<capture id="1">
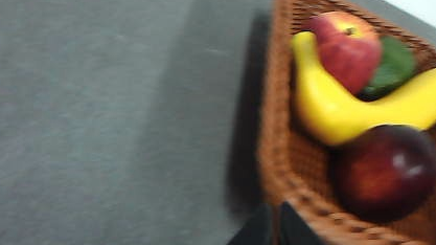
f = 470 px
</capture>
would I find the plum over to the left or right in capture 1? right
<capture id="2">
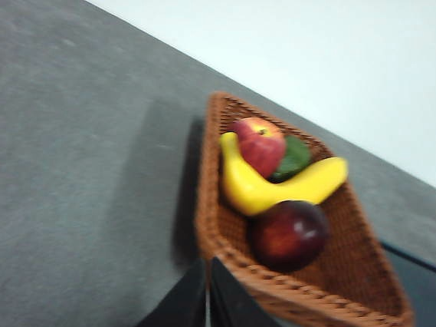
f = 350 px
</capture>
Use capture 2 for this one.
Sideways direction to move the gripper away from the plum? left
